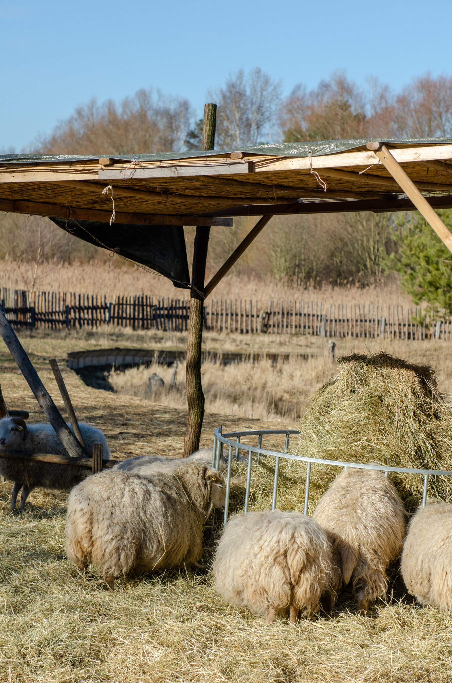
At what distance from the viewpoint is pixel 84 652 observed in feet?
11.6

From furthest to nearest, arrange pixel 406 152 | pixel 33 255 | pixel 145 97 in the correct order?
pixel 145 97
pixel 33 255
pixel 406 152

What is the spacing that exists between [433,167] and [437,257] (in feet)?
50.4

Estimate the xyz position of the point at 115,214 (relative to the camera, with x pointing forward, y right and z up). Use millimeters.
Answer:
(6281, -1128, 1298)

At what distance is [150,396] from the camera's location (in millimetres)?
13562

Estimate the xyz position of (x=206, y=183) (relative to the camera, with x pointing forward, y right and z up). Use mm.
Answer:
(4605, -146, 1187)

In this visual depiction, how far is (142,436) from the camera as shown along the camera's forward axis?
8969 millimetres

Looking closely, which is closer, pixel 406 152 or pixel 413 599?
pixel 406 152

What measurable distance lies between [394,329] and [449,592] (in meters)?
23.3

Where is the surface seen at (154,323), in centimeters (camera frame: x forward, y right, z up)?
(2611, -306, 77)

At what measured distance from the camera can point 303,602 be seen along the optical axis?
383 cm

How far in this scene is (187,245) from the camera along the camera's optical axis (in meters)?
41.1

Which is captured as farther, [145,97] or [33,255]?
[145,97]

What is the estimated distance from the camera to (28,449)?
625 centimetres

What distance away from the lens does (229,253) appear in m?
37.8

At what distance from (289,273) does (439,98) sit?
1236 centimetres

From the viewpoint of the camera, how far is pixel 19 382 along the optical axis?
12.6m

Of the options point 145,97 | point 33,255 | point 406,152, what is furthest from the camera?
point 145,97

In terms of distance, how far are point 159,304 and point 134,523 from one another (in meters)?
22.2

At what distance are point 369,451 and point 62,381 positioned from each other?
345 cm

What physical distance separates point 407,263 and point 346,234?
14698 mm

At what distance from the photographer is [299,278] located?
34812mm
